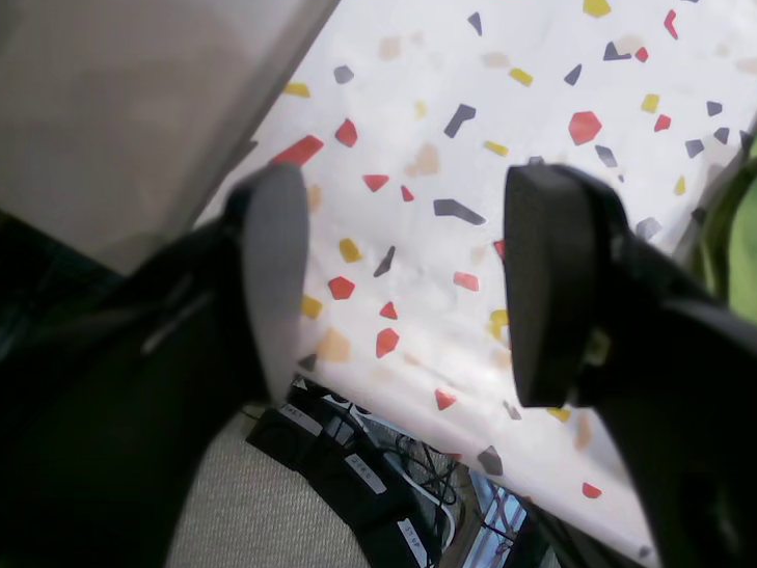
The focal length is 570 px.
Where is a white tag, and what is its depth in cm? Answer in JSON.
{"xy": [403, 523], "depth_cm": 93.4}
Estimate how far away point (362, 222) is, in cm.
20.7
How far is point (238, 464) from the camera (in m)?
0.961
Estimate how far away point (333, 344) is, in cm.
19.0
